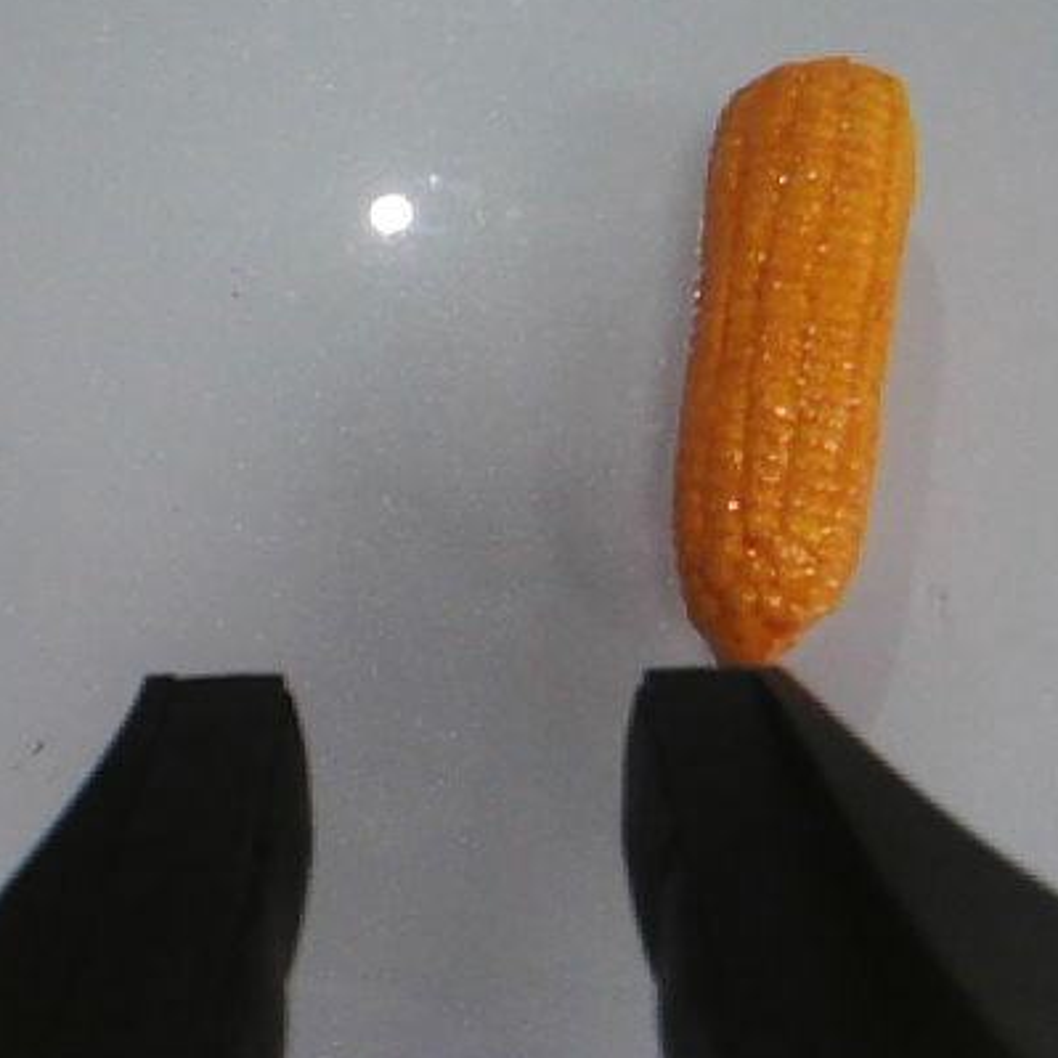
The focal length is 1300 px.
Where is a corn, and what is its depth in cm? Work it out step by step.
Location: (810, 171)
Endpoints: (694, 350), (884, 371)
Apparent size = sqrt((884 - 694)**2 + (371 - 350)**2) = 191 px
Physical size ~ 3.7 cm
Depth = focal length * physical size / apparent size = 1300 * 3.7 / 191 = 25.2 cm
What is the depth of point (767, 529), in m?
0.252
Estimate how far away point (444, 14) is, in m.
0.356
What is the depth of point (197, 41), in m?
0.365
